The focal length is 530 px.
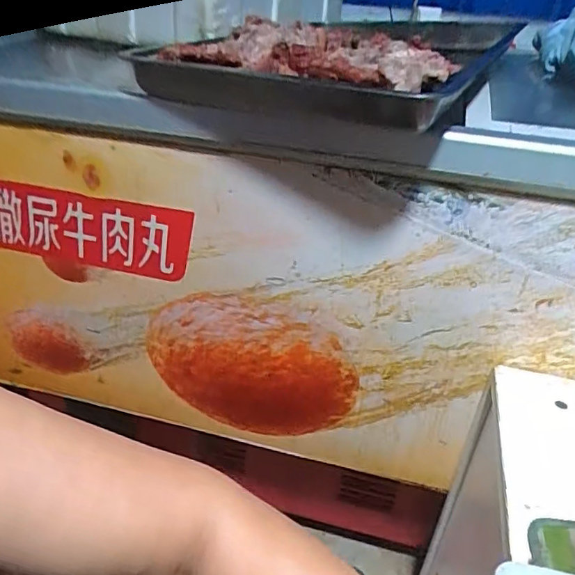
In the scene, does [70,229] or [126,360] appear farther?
[126,360]

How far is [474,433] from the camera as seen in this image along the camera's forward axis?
0.812m

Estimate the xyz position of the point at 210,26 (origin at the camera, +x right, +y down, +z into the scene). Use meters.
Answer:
(-0.130, -0.443, 0.900)

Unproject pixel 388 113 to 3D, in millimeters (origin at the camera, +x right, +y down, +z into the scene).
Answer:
(104, -179, 548)

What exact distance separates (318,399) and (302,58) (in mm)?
509

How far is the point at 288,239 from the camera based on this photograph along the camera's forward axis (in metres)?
0.733

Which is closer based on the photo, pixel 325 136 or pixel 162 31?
pixel 325 136

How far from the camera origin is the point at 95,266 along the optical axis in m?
0.853

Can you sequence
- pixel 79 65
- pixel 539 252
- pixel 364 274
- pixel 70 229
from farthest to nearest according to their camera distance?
pixel 79 65 > pixel 70 229 > pixel 364 274 > pixel 539 252

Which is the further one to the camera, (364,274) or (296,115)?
(364,274)

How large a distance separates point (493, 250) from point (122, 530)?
0.553 metres

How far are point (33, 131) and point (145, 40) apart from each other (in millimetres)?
305

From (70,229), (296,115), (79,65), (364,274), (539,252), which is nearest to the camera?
(296,115)

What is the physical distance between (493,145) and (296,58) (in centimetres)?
27.1

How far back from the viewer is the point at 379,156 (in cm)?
62.9

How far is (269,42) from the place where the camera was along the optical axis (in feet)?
2.395

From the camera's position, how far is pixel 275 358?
2.761 ft

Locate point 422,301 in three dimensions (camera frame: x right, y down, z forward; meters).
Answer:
(0.185, 0.020, 0.727)

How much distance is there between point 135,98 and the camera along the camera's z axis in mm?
694

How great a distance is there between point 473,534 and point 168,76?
0.814 metres

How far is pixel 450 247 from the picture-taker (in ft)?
2.233

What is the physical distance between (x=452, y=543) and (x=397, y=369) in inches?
12.96

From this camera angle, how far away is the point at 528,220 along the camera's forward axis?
0.643 metres
